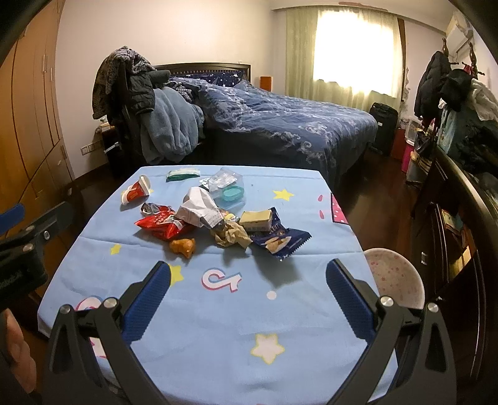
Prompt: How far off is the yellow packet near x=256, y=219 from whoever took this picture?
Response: Relative to the camera, the yellow packet near x=256, y=219 sits at a depth of 31.3 centimetres.

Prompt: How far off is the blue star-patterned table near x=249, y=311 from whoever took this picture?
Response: Relative to the camera, the blue star-patterned table near x=249, y=311 sits at a depth of 21.3 centimetres.

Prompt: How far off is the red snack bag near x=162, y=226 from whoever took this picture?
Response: Relative to the camera, the red snack bag near x=162, y=226 sits at a depth of 29.6 centimetres.

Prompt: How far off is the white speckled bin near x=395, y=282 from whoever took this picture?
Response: Relative to the camera, the white speckled bin near x=395, y=282 sits at a depth of 37.7 centimetres.

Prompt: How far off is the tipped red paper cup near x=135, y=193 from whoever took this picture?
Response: Relative to the camera, the tipped red paper cup near x=135, y=193 sits at a depth of 37.5 centimetres.

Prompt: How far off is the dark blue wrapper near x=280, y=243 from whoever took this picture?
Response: Relative to the camera, the dark blue wrapper near x=280, y=243 sits at a depth of 25.3 centimetres.

